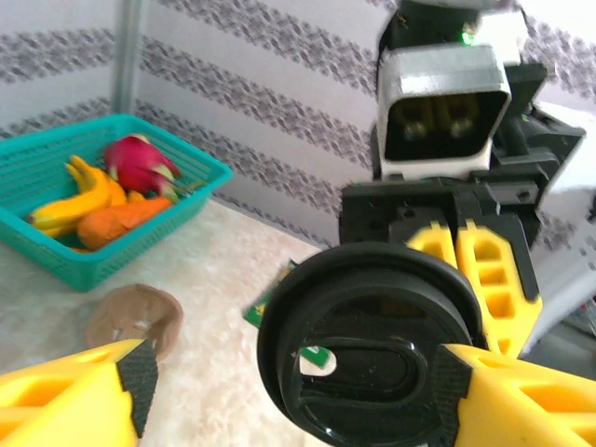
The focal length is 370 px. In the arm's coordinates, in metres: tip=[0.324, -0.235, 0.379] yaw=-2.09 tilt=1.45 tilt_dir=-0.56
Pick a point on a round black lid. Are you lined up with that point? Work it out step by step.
Round black lid: pixel (373, 345)
Going straight down, the gripper lands: below the picture
Gap right in the picture: about 0.035 m
Gap up in the picture: about 0.027 m
Picture right, in the arm's axes = (cos(yaw), sin(yaw)) = (cos(-2.09), sin(-2.09)) = (-0.496, -0.868)
Picture up, in the arm's axes = (-sin(yaw), cos(yaw)) = (0.868, -0.496)
Move = gap right * picture right + gap up * picture up = 0.035 * (-0.496, -0.868) + 0.027 * (0.868, -0.496) = (0.006, -0.044) m
Goal = tip + move = (0.324, -0.235) + (0.006, -0.044) = (0.330, -0.279) m
Distance to move = sqrt(0.006^2 + (-0.044)^2) = 0.044 m
Lined up (within 0.02 m)? 0.044 >= 0.02, so no
